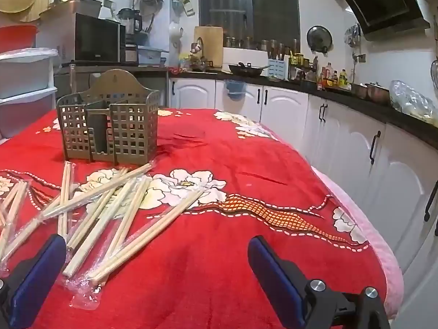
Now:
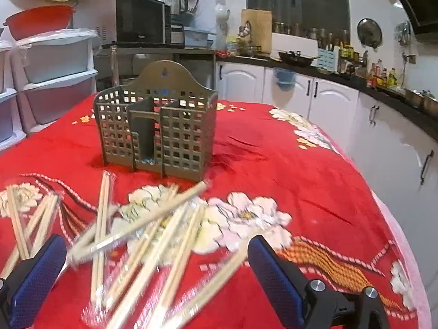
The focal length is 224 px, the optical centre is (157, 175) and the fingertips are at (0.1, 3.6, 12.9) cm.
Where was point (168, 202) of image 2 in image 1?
[119, 178]
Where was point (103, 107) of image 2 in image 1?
[64, 109]
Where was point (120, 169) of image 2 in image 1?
[79, 161]
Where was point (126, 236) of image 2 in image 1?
[85, 200]
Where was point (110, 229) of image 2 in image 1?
[72, 198]
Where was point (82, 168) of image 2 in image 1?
[46, 162]
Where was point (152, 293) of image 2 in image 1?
[107, 237]
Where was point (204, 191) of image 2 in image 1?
[150, 170]
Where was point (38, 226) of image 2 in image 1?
[11, 202]
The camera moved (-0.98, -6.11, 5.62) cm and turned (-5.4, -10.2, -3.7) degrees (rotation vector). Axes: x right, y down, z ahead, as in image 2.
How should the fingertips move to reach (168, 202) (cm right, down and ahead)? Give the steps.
Match in image 1: (119, 178)
Lens distortion: small
Corrected for the turn = (119, 178) rotated by (5.4, 10.2, 3.7) degrees = (160, 156)
Disparity in y = 156 − 202 = -46 px
Pixels from centre = 156 − 175 = -19 px
Depth = (focal length × move down − pixels from centre × move ahead) ÷ disparity = (224 × (-6.11) − (-19) × 5.62) ÷ (-46) = (-1368.64 − (-106.78)) ÷ (-46) = -1261.86 ÷ (-46) = 27.4 cm
Right of the camera = (x − centre x) × depth ÷ focal length = (168 − 157) × 27.4 ÷ 224 = 1.3 cm
Down from the camera = (y − centre y) × depth ÷ focal length = (202 − 175) × 27.4 ÷ 224 = 3.3 cm
From the fingertips = (right, down, depth) − fingertips = (1.3, 3.3, 27.4) − (0.1, 3.6, 12.9) = (1.2, -0.3, 14.5) cm
Is that point where the fingertips would close? no
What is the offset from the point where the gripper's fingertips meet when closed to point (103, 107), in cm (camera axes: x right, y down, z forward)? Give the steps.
Match in image 1: (64, 109)
Lens distortion: too large to triangulate
Depth ≈ 32.0 cm
Right of the camera ≈ -8.2 cm
Down from the camera ≈ -10.3 cm
From the fingertips = (right, down, depth) − fingertips = (-8.2, -10.3, 32.0) − (0.1, 3.6, 12.9) = (-8.3, -13.9, 19.1) cm
Is that point where the fingertips would close? no
